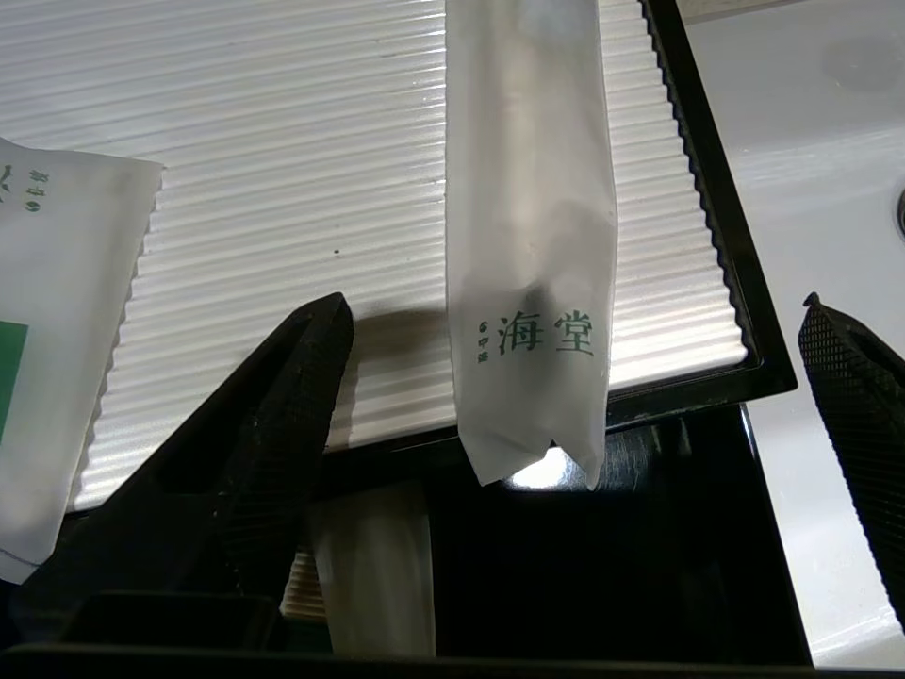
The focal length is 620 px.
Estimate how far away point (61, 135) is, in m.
0.144
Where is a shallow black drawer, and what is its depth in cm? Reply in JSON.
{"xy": [601, 566], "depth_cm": 18.0}
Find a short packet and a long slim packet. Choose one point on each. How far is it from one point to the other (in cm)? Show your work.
Short packet: pixel (8, 358), depth ≈ 11.2 cm
Long slim packet: pixel (531, 237), depth ≈ 13.2 cm
Difference in the image plane ≈ 9.9 cm
Depth difference = 13.2 − 11.2 = 2.0 cm
Distance = √(difference in the image plane² + depth difference²) = √(9.9² + 2.0²) = 10.1 cm
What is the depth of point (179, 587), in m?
0.063
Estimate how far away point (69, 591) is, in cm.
6.1
